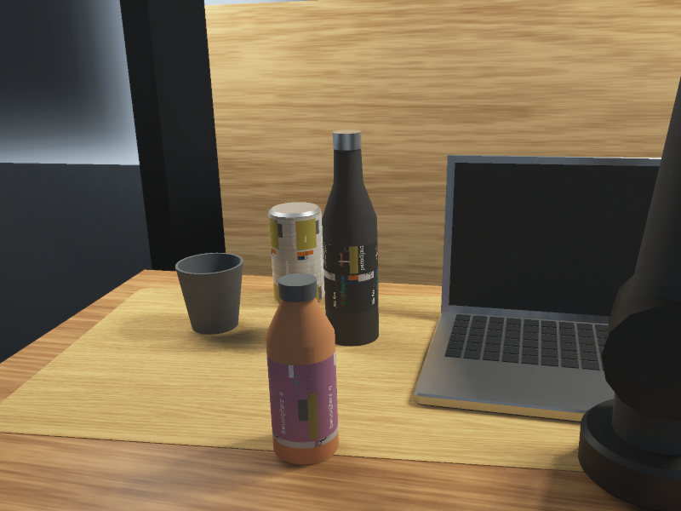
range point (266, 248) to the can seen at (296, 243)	502 millimetres
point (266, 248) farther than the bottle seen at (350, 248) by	614 millimetres
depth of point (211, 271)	852 millimetres
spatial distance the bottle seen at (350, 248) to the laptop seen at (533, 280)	220 millimetres
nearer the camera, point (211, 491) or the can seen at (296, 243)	point (211, 491)
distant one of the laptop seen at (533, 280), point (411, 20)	point (411, 20)
